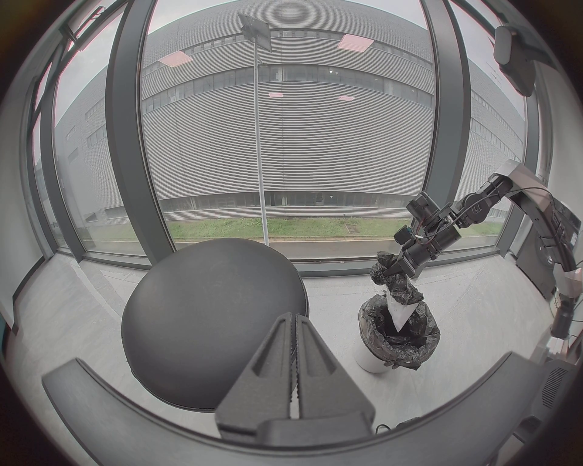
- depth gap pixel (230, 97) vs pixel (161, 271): 24.9 cm
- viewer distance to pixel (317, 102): 49.7 cm
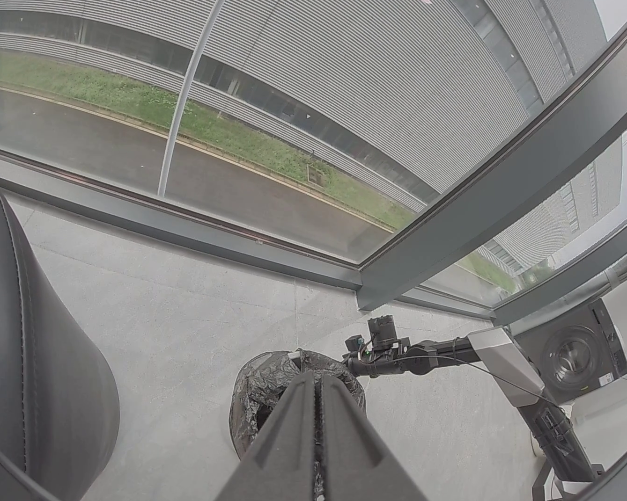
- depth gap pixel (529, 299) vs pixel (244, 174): 85.4 cm
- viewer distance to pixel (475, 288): 125.1 cm
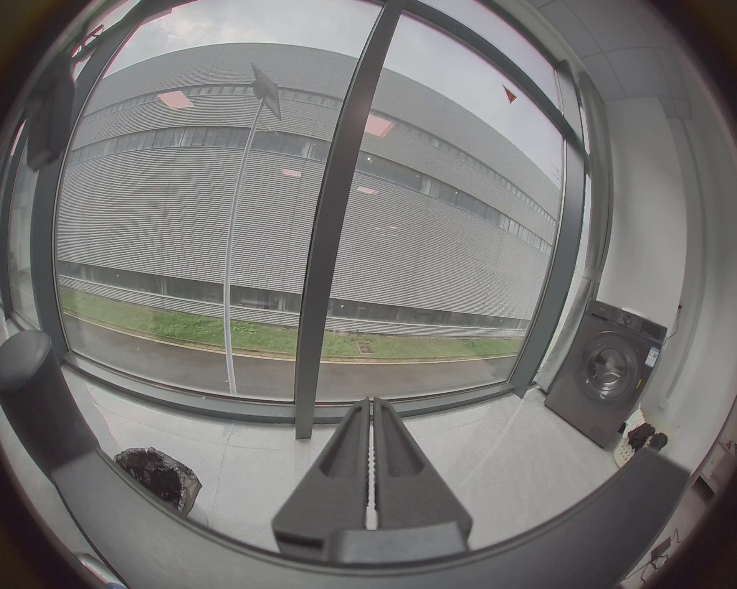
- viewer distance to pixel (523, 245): 92.1 cm
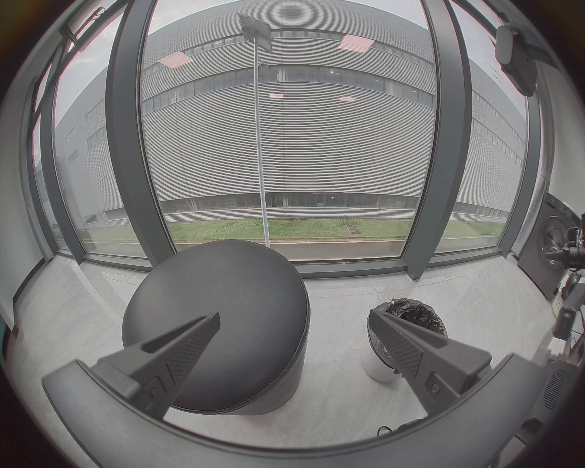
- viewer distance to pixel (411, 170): 62.4 cm
